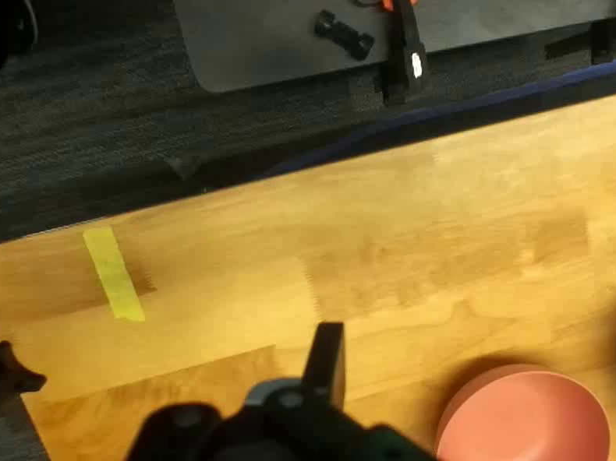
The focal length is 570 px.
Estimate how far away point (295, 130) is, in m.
1.29
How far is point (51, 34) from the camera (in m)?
1.17
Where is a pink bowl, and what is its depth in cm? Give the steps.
Position in the image: (524, 420)
Opposite edges: (439, 422), (604, 413)
Size in the image = sqrt((604 - 439)^2 + (422 - 413)^2) = 165 px
True size ≈ 16.3 cm
Distance = focal length * true size / size in the image = 570 * 16.3 / 165 = 56.3 cm
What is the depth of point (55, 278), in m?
0.50
